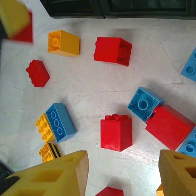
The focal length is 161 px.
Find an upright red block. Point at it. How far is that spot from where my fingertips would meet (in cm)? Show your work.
Where the fingertips would meet: pixel (123, 159), depth ~ 9.3 cm
Upright red block: pixel (116, 132), depth ~ 20.2 cm
Ahead = object depth - fingertip depth = 20.2 - 9.3 = 10.9 cm
Right of the fingertips ~ -0.7 cm
Down from the fingertips ~ 0.8 cm
Straight-line distance = sqrt(ahead**2 + right**2 + down**2) = sqrt(10.9**2 + (-0.7)**2 + 0.8**2) = 11.0 cm
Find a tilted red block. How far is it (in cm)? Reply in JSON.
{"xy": [170, 127], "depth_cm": 16.6}
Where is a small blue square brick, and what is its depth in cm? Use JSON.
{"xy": [144, 105], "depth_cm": 19.9}
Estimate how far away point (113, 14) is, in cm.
20.2
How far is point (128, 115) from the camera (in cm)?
22.8
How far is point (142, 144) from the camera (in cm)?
21.8
